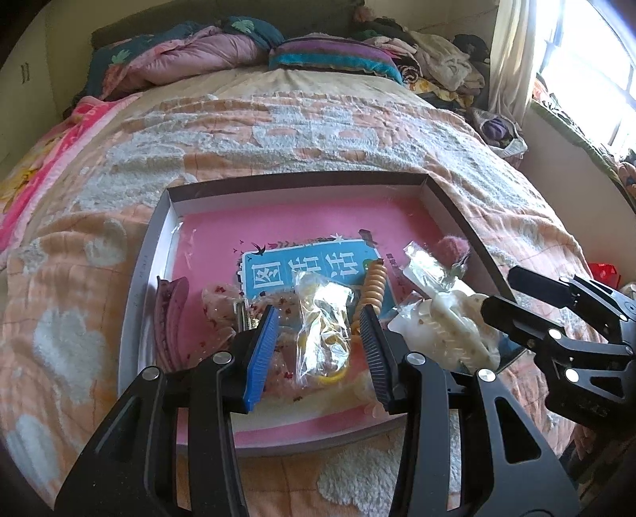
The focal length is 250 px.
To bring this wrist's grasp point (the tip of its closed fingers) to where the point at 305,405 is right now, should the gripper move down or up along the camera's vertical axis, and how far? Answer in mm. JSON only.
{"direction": "down", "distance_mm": 62}

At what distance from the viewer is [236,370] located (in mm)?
71

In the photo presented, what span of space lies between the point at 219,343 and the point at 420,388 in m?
0.119

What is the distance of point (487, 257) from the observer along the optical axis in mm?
195

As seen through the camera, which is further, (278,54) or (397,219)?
(278,54)

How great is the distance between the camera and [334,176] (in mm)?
252

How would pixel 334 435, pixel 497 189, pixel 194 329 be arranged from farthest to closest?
pixel 497 189 > pixel 194 329 > pixel 334 435

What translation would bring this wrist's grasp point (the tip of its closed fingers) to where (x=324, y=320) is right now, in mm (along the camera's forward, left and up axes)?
(23, -5, -8)

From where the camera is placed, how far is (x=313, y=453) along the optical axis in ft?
0.396

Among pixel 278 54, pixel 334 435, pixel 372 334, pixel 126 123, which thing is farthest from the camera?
pixel 278 54

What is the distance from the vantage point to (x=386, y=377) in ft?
0.234

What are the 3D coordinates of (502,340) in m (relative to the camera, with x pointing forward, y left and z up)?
(0.134, -0.136, -0.064)

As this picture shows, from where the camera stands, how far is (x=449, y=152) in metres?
0.424

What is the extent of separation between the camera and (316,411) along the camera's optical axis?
5.29 inches

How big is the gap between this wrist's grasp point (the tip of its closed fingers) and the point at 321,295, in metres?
0.037

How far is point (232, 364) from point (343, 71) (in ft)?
3.789

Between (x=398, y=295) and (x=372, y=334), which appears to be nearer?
(x=372, y=334)

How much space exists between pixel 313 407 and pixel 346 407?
0.073 feet

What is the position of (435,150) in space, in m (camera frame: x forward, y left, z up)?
(0.411, -0.232, 0.202)

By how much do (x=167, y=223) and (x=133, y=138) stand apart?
35.8cm

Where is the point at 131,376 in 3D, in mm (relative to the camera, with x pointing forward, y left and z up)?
(109, 120, -80)

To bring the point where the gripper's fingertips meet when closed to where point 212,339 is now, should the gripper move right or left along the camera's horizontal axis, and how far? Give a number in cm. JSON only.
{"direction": "left", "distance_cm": 6.6}

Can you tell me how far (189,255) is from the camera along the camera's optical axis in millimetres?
206

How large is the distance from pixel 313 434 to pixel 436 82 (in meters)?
1.824

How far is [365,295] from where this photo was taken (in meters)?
0.181

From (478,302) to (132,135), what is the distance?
0.634 m
